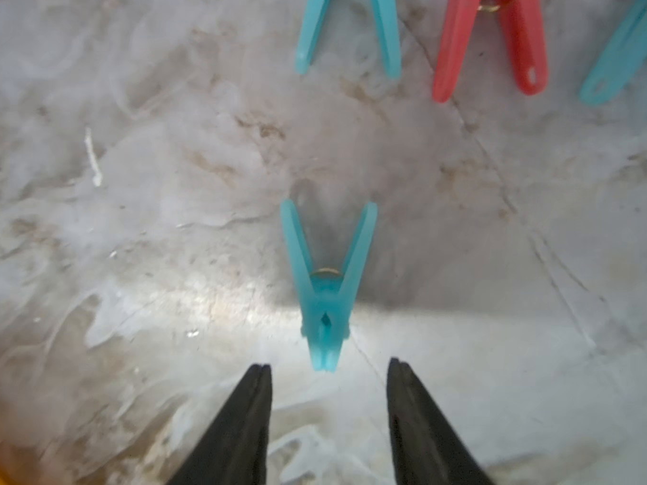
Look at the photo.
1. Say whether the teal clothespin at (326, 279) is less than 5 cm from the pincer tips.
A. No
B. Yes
B
